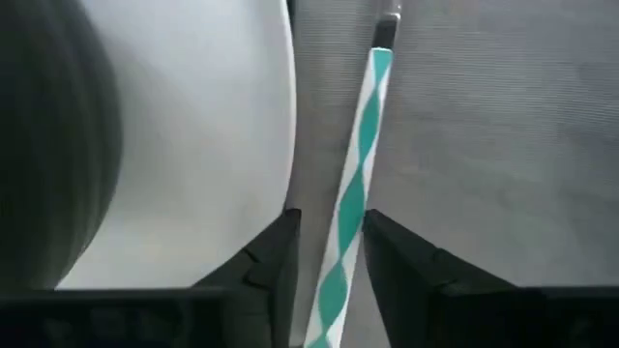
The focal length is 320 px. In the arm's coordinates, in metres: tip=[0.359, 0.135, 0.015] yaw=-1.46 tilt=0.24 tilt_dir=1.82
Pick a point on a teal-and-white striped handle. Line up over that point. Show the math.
Teal-and-white striped handle: pixel (356, 174)
Spot straight below the gripper: (342, 212)
Offset right in the image ≈ 0.004 m
Offset up in the image ≈ 0.016 m
Image right, in the arm's axes = (cos(yaw), sin(yaw)) = (cos(-1.46), sin(-1.46)) = (0.111, -0.994)
Image up, in the arm's axes = (-sin(yaw), cos(yaw)) = (0.994, 0.111)
Move = offset right × image right + offset up × image up = 0.004 × (0.111, -0.994) + 0.016 × (0.994, 0.111) = (0.016, -0.002) m
New position = tip + move = (0.359, 0.135) + (0.016, -0.002) = (0.375, 0.133) m
Distance to move = √(0.016² + (-0.002)²) = 0.016 m
Lined up before the move (within 0.02 m)? 0.016 < 0.02, so yes
